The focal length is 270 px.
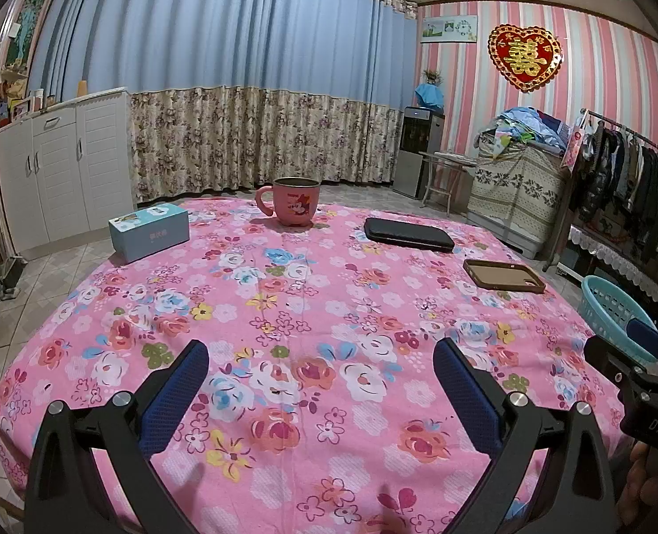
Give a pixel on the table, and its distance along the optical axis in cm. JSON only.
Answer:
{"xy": [97, 338], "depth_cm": 17.4}

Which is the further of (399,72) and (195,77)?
(399,72)

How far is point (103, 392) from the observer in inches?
5.27

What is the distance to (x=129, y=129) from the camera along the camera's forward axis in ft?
4.543

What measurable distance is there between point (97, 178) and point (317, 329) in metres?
1.722

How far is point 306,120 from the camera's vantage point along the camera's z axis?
236.3 cm

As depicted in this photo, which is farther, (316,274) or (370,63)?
(370,63)

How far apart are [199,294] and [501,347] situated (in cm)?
31.7

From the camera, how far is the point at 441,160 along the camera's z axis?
8.346 ft

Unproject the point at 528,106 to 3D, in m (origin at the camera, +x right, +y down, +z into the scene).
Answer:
(1.911, -1.510, 1.742)

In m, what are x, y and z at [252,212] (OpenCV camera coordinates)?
(-0.143, -0.102, 0.493)

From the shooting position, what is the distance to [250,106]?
1982 millimetres

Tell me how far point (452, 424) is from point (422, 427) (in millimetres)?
24

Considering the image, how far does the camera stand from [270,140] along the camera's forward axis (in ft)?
7.479

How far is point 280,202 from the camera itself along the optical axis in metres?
0.430

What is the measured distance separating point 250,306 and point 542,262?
7.856 ft

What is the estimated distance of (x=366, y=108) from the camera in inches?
101.48

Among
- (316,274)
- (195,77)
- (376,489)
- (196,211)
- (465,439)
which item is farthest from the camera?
(195,77)
